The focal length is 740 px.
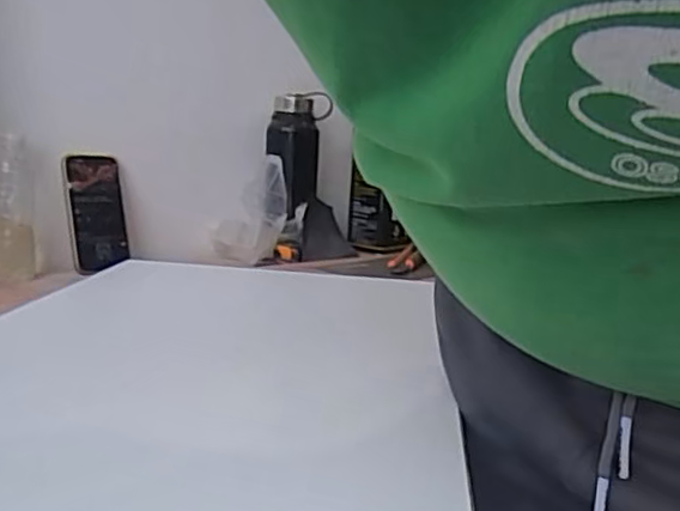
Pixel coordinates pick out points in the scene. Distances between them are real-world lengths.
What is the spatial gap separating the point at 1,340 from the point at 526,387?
474 millimetres

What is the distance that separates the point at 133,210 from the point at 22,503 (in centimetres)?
48.9

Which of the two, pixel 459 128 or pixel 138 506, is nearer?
pixel 459 128

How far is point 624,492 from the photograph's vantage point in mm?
389

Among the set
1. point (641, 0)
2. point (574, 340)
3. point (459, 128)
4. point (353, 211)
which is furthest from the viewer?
point (353, 211)

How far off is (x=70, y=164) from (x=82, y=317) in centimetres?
30.1

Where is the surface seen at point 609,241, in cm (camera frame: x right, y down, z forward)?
(9.5, -0.5, 26.2)

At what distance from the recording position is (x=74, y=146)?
3.213 ft

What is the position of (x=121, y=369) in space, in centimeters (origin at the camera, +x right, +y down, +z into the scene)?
(-22.9, 11.9, 77.6)

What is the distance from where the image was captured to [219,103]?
3.665 ft

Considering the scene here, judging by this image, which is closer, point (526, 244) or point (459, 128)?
point (459, 128)

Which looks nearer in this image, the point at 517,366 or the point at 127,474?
the point at 517,366

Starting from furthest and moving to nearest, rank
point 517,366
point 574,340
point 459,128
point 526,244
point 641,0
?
point 517,366
point 574,340
point 526,244
point 459,128
point 641,0

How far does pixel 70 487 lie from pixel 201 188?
52.8 centimetres

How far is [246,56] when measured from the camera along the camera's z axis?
3.716 feet

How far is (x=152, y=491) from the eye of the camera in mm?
747

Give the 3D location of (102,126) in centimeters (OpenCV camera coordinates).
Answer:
(-32.3, -17.6, 100.7)

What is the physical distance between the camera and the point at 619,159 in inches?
7.96

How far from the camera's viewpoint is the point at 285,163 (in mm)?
1155

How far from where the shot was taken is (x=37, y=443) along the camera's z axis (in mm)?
672

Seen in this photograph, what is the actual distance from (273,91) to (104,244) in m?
0.361

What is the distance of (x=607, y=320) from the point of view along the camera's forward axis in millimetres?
289

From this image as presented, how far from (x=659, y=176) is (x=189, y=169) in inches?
37.46
